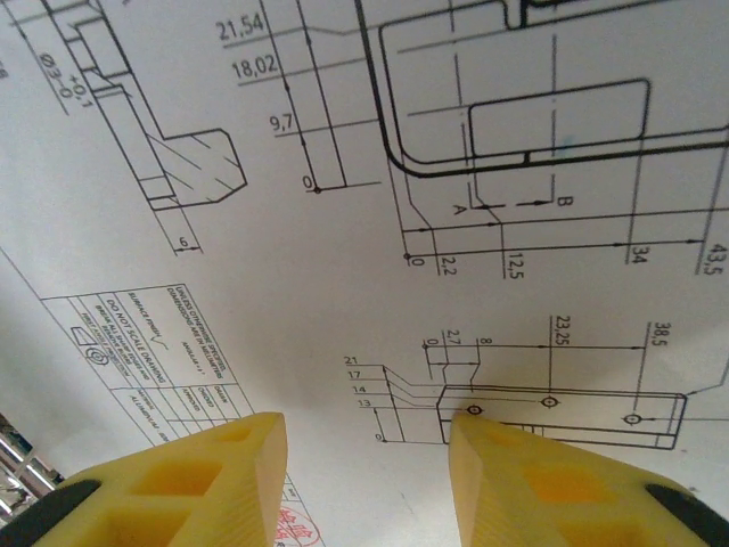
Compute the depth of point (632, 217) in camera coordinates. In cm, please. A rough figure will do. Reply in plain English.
The depth of point (632, 217) is 6 centimeters.
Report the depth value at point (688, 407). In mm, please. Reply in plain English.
From the lens, point (688, 407) is about 75 millimeters away.
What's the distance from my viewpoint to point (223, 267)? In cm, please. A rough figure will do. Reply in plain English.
From where the picture was taken, point (223, 267) is about 8 centimeters away.
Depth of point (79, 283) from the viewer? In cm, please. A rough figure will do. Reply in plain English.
The distance between the lens and point (79, 283) is 9 centimeters.
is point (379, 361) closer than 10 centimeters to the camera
Yes.
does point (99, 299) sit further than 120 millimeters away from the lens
No.
